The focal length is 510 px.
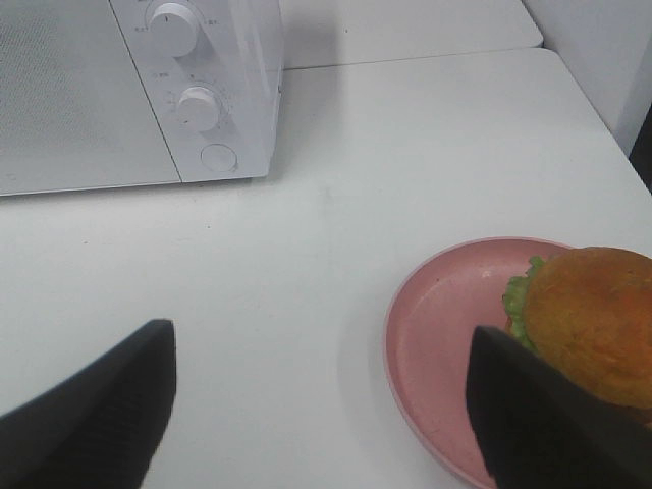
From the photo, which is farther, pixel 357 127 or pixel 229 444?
pixel 357 127

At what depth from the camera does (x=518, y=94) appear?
606mm

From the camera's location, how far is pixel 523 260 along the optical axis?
0.425m

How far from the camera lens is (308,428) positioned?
364 mm

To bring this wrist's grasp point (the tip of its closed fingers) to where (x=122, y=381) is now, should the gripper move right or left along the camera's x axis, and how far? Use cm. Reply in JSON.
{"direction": "left", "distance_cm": 3.5}

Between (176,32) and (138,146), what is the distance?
0.139 m

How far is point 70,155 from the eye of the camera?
500 mm

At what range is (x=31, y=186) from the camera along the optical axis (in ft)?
1.738

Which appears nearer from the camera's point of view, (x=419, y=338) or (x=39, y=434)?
(x=39, y=434)

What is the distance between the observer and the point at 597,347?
0.302m

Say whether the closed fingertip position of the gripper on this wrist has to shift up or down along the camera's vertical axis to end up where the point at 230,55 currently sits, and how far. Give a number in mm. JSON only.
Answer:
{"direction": "up", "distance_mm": 174}

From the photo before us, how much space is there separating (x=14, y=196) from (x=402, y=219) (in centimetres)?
42.2

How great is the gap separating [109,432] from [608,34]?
2.017 feet

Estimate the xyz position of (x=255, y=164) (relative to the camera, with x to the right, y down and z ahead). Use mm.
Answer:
(-72, -63, 517)

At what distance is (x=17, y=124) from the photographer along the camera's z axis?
1.546ft

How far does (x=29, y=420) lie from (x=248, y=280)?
38.5 centimetres

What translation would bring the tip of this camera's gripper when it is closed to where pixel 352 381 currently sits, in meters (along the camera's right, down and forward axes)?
(0.020, 0.085, 0.264)

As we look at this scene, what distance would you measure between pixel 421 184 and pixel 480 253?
0.117 m

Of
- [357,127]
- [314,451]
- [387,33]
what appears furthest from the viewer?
[387,33]

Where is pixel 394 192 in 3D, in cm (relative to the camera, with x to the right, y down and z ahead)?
(7.0, -3.5, 51.6)

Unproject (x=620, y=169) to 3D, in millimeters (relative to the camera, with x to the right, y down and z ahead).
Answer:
(292, -56, 510)

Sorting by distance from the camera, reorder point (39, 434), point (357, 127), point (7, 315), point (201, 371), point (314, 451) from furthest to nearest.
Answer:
point (357, 127)
point (7, 315)
point (201, 371)
point (314, 451)
point (39, 434)

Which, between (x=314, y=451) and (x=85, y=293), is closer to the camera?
(x=314, y=451)

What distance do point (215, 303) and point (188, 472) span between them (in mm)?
137

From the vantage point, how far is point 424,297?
413 millimetres

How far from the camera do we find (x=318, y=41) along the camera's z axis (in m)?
0.735

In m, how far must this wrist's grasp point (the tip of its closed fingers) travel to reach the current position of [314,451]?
0.263
